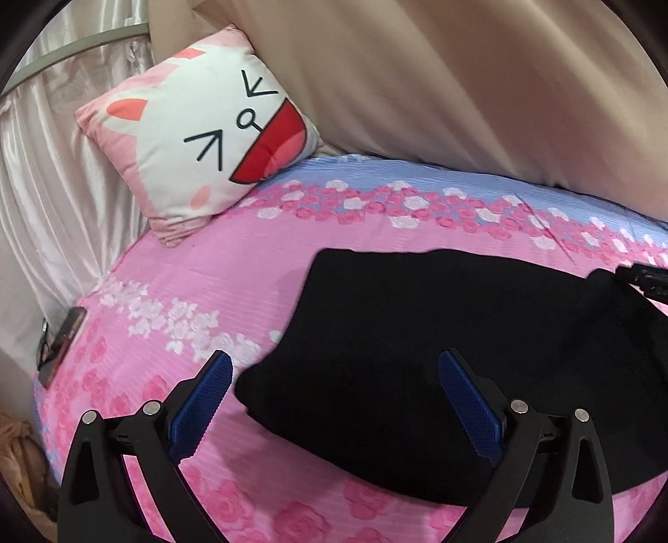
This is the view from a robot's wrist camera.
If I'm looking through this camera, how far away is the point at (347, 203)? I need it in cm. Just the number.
35.3
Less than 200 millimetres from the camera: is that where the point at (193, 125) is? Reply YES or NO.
NO
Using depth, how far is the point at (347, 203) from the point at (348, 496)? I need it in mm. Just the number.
338
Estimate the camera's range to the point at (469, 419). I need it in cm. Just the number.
7.2
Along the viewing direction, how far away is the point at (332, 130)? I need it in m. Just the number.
0.436
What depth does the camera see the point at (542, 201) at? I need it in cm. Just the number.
30.9
